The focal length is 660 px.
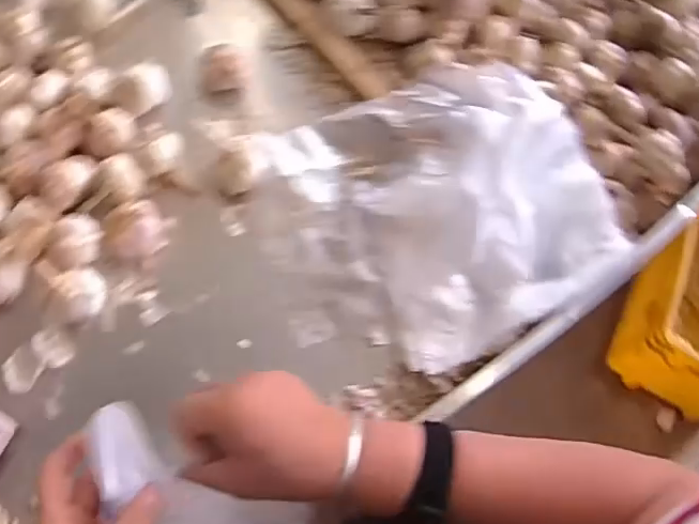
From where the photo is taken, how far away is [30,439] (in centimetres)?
52.3

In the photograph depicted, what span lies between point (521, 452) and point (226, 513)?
195mm

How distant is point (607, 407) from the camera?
1350 mm

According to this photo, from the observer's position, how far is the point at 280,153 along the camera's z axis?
2.121ft

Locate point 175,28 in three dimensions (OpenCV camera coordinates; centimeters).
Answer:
(-20.2, -27.6, 72.4)

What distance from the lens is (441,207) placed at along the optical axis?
636 millimetres

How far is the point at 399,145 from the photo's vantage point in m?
0.662

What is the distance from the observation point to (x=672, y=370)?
122.6 centimetres

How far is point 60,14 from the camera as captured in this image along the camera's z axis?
26.94 inches

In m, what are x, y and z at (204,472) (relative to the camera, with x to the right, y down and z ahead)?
(-0.085, 0.132, 0.385)

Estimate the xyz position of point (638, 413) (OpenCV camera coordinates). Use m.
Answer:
(0.669, 0.355, 1.376)

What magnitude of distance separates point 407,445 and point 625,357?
3.631ft

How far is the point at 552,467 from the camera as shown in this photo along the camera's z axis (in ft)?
1.210

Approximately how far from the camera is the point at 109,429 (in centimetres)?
36.7
